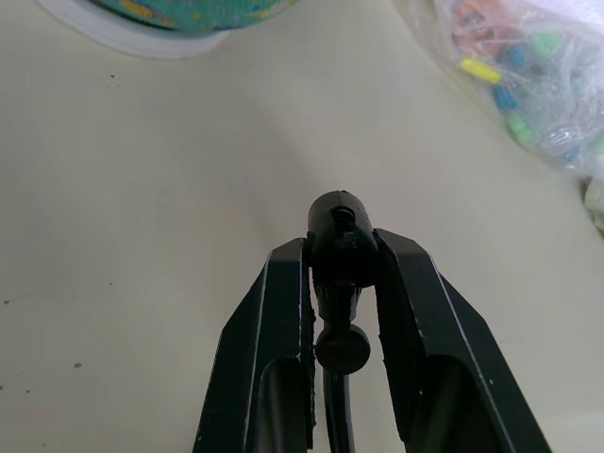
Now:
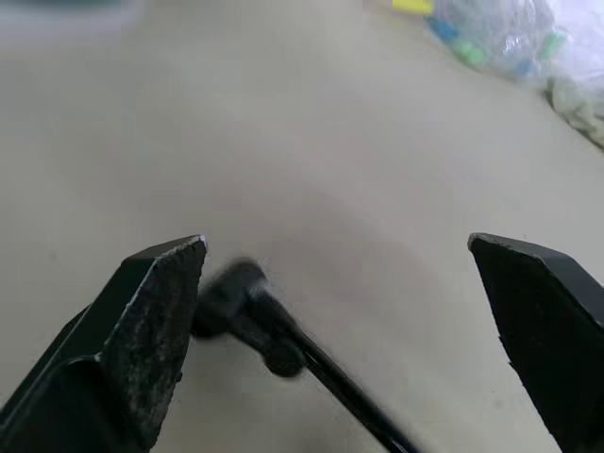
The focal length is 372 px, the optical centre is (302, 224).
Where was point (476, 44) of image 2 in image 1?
[529, 124]
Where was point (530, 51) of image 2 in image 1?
[579, 144]
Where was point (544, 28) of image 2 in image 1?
[599, 127]
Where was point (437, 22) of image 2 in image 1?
[500, 91]
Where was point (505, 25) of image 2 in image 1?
[563, 115]
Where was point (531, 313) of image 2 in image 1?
on the gripper
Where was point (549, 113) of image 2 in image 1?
[578, 206]
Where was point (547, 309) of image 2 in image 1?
on the gripper
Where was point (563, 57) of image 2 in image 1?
out of view
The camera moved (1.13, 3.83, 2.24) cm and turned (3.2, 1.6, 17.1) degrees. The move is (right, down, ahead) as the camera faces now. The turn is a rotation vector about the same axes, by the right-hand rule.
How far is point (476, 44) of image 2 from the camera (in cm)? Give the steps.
Match in image 1: (529, 124)
Lens distortion: small
With the camera's turn undone = (529, 124) rotated by (-3.2, -1.6, -17.1) degrees = (476, 89)
Disparity in y = 89 - 44 = 45 px
Pixels from centre = 89 - 224 = -135 px
Depth = (focal length * move down - pixels from centre * move ahead) / disparity = (372 * 3.83 - (-135) * 2.24) / 45 = (1424.76 - (-302.4)) / 45 = 1727.16 / 45 = 38.4 cm
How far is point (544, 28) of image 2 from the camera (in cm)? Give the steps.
Match in image 1: (599, 127)
Lens distortion: too large to triangulate
Estimated depth ≈ 42.2 cm
